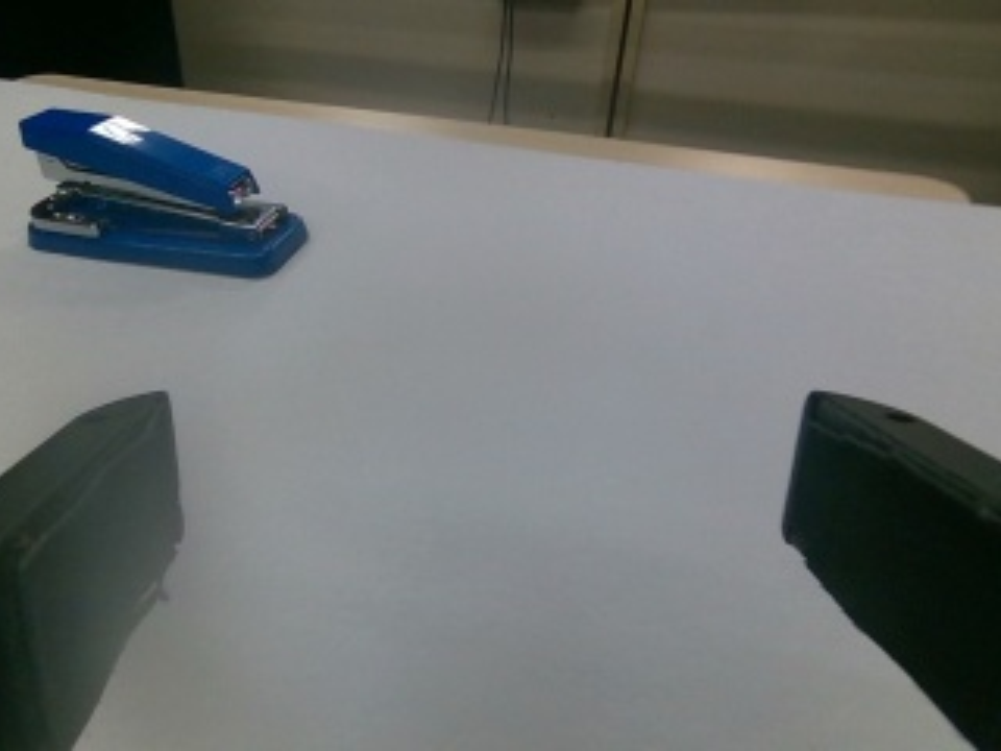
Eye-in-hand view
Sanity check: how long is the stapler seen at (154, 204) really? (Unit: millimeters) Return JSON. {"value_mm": 120}
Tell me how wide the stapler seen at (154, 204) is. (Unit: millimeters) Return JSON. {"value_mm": 60}
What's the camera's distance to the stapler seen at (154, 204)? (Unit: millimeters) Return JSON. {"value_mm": 313}
